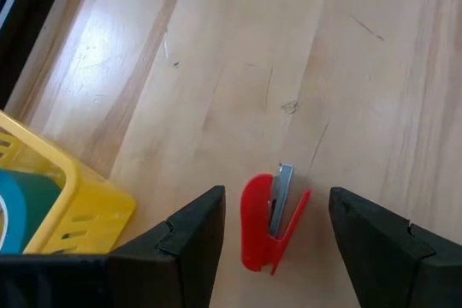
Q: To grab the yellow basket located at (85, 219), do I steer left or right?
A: left
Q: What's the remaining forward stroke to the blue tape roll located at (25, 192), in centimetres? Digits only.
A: 2.1
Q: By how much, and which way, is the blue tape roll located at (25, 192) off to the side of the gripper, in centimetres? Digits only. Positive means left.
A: +12.0
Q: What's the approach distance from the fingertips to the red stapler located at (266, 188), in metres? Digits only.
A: 0.014
